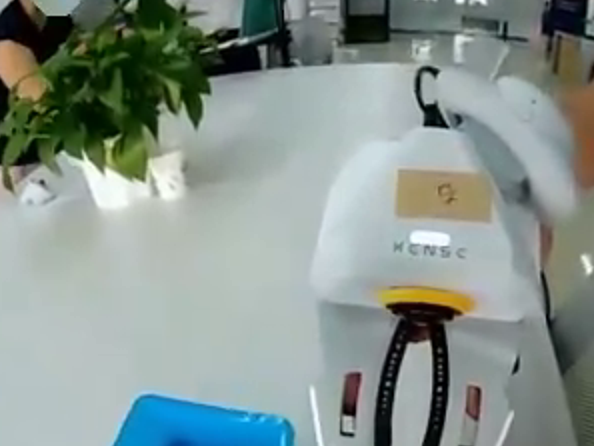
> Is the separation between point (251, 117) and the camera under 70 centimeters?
Nope.
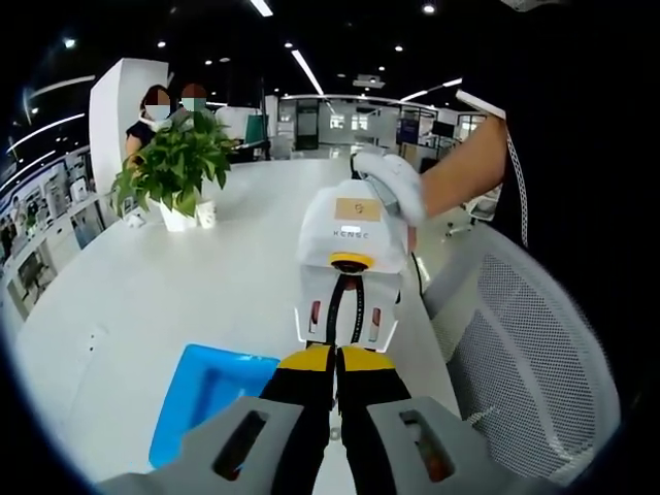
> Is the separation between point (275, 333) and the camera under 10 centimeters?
Nope.
